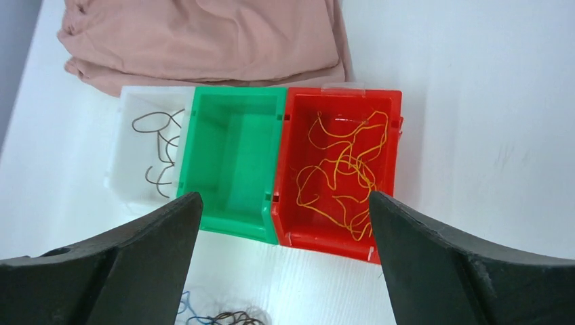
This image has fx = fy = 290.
In camera coordinates, the red bin located at 325,240 has a depth of thirty-two centimetres.
The camera is separated from the green bin located at 230,162 by forty-two centimetres.
When the point at 52,112 and the point at 476,29 are compared by camera distance, the farther is the point at 52,112.
The scene depth at the point at 542,78 is thirty-two centimetres.
Depth-wise, of the point at 531,149 and the point at 358,74, the nearer is the point at 531,149.
